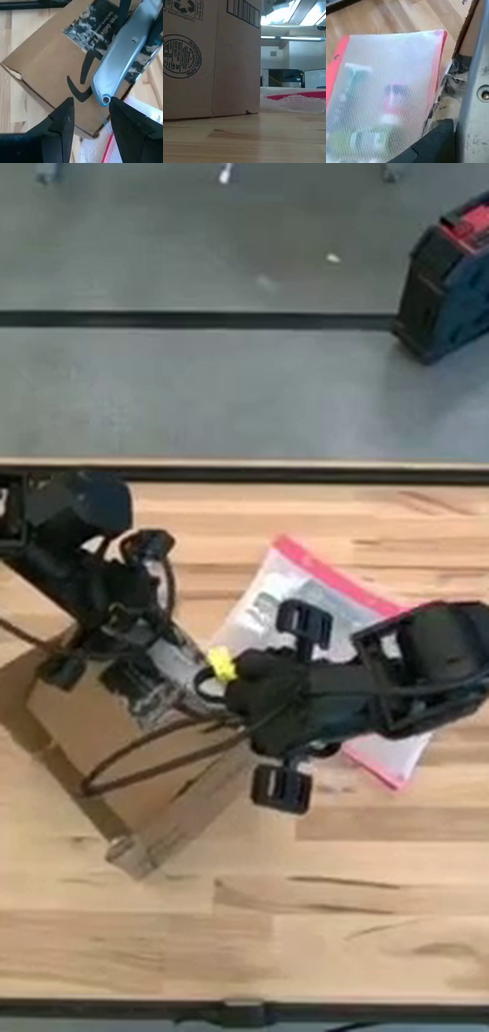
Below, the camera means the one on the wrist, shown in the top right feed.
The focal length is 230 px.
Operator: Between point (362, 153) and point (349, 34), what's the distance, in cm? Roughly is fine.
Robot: 29
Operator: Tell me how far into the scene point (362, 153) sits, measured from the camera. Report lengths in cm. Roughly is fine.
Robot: 39
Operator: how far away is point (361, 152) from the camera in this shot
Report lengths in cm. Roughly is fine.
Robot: 39
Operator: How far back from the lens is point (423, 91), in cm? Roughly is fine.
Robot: 42
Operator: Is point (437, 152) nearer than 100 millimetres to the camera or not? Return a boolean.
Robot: true
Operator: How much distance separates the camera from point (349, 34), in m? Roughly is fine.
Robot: 0.57
